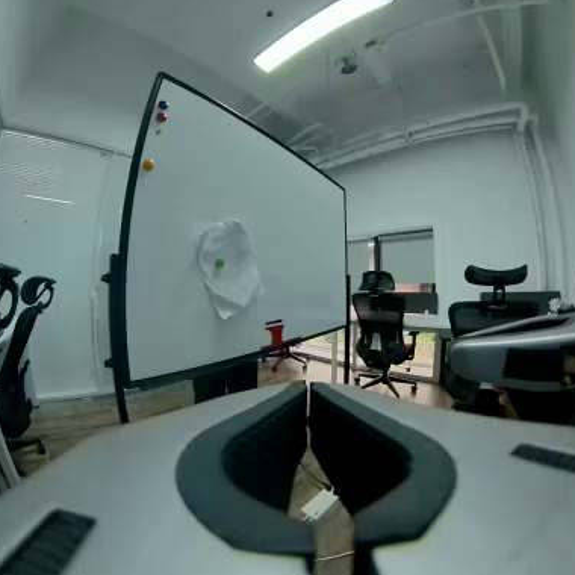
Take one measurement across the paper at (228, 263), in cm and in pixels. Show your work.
Real size ~ 28.5 cm
Opposite edges: (216, 224), (242, 308)
Size in pixels = sqrt((242 - 216)**2 + (308 - 224)**2) = 88 px
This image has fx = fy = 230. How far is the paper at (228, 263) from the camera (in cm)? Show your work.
Depth = focal length * real size / size in pixels = 230 * 28.5 / 88 = 74.5 cm
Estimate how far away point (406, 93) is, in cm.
236.9
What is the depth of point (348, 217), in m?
3.179
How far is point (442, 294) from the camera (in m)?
2.303
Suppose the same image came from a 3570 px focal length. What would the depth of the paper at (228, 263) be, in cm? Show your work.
Depth = focal length * real size / size in pixels = 3570 * 28.5 / 88 = 1156.2 cm
